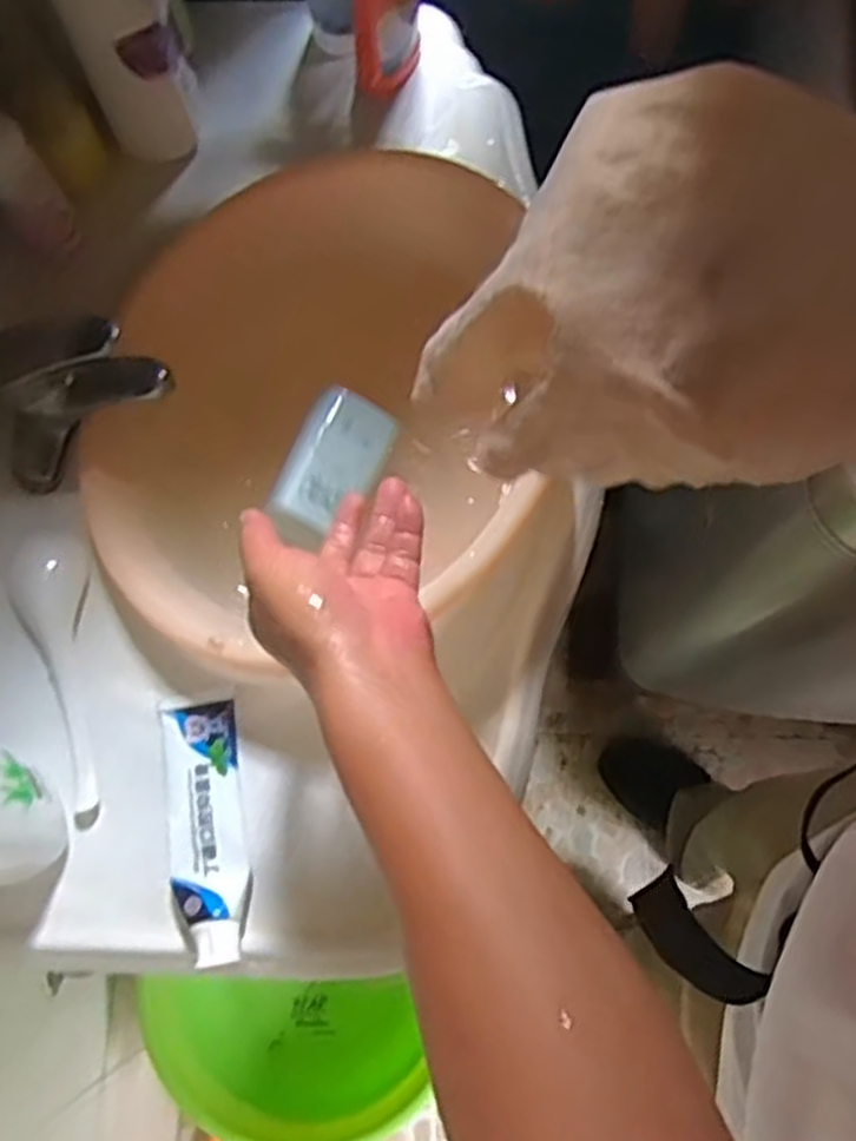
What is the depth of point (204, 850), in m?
0.568
